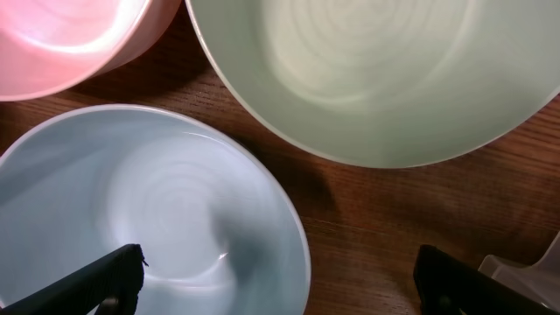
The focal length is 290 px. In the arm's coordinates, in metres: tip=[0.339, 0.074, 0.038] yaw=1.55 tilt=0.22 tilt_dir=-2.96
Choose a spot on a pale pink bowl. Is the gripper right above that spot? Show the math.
Pale pink bowl: pixel (68, 38)
Spot straight below the gripper: (280, 228)
Gap right in the picture ≈ -0.098 m
Gap up in the picture ≈ 0.077 m
Picture right, in the arm's axes = (cos(yaw), sin(yaw)) = (cos(1.55), sin(1.55)) = (0.021, 1.000)
Picture up, in the arm's axes = (-sin(yaw), cos(yaw)) = (-1.000, 0.021)
Move = gap right × picture right + gap up × picture up = -0.098 × (0.021, 1.000) + 0.077 × (-1.000, 0.021) = (-0.079, -0.096) m
Goal = tip + move = (0.339, 0.074) + (-0.079, -0.096) = (0.260, -0.022) m
Length of the move = √((-0.079)² + (-0.096)²) = 0.124 m
Lined up (within 0.02 m)? 0.124 ≥ 0.02, so no
